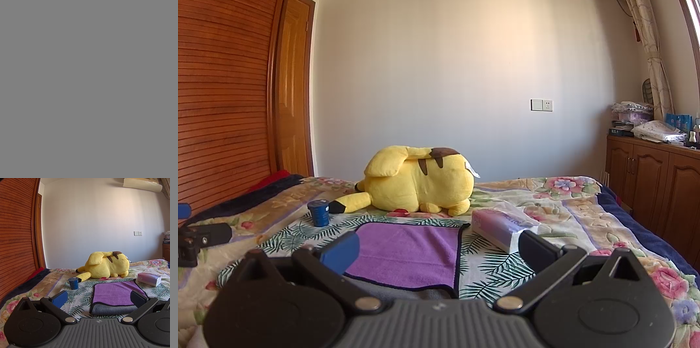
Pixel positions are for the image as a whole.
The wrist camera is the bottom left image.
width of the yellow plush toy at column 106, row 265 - 21.2 cm
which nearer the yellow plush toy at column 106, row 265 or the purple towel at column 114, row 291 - The purple towel
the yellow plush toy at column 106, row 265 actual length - 38.5 cm
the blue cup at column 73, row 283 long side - 7.9 cm
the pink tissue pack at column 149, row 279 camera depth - 57.4 cm
